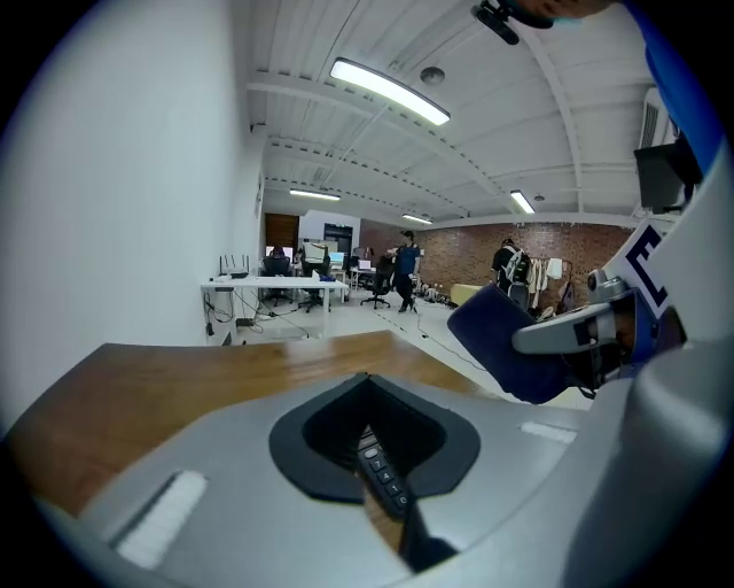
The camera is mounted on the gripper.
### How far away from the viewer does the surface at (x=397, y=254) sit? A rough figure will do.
3.2 m

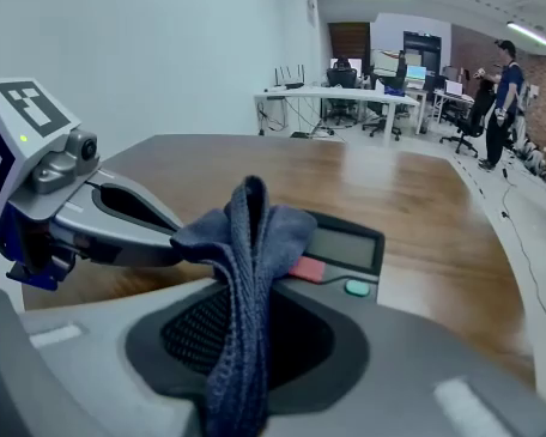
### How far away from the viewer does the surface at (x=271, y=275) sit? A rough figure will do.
0.1 m

